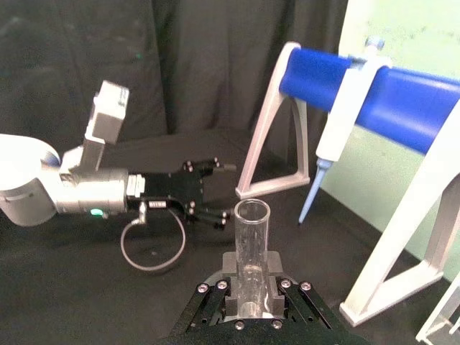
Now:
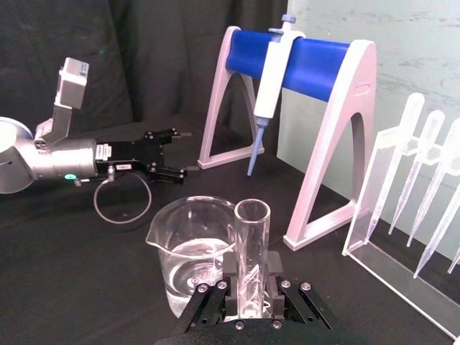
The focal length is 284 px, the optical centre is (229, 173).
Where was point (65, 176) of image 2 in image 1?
[91, 211]
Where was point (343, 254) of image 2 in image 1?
[418, 338]
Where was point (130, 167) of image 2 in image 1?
[165, 204]
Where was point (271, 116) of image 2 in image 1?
[337, 159]
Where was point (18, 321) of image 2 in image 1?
out of view
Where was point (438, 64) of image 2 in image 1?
out of view
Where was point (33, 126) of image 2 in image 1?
[64, 133]
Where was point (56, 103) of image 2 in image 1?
[87, 136]
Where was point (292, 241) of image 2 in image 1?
[353, 314]
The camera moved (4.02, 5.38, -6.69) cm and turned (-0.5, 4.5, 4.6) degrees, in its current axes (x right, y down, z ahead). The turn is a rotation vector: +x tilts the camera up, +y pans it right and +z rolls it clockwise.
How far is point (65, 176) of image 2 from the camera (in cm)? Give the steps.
Match in image 1: (91, 211)
Lens distortion: small
With the camera's turn undone = (91, 211) rotated by (0.5, -4.5, -4.6) degrees = (66, 222)
Disparity in y = 222 - 176 = 46 px
Pixels from centre = 222 - 173 = 49 px
Depth = (focal length * move down - pixels from centre * move ahead) / disparity = (284 * 5.38 - 49 * (-6.69)) / 46 = (1527.92 - (-327.81)) / 46 = 1855.73 / 46 = 40.3 cm
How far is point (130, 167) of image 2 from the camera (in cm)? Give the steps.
Match in image 1: (165, 204)
Lens distortion: small
With the camera's turn undone = (165, 204) rotated by (0.5, -4.5, -4.6) degrees = (144, 208)
Disparity in y = 208 - 167 = 41 px
Pixels from centre = 208 - 173 = 35 px
Depth = (focal length * move down - pixels from centre * move ahead) / disparity = (284 * 5.38 - 35 * (-6.69)) / 41 = (1527.92 - (-234.15)) / 41 = 1762.07 / 41 = 43.0 cm
